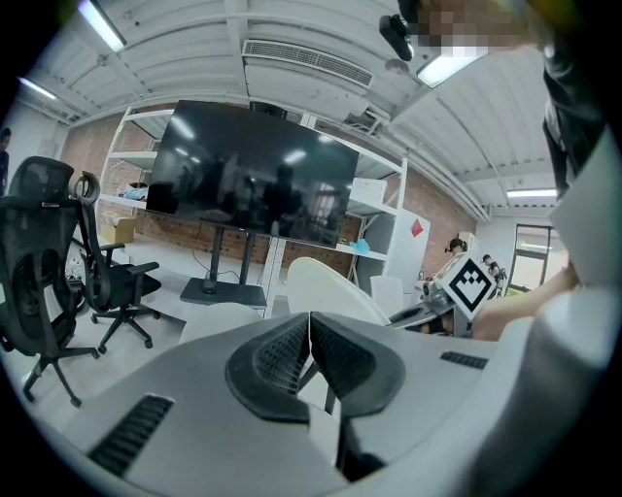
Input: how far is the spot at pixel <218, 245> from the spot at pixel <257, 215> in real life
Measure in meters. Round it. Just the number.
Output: 0.3
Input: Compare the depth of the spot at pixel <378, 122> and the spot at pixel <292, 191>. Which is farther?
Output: spot at pixel <378, 122>
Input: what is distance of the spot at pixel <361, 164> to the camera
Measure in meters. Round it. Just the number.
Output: 1.3
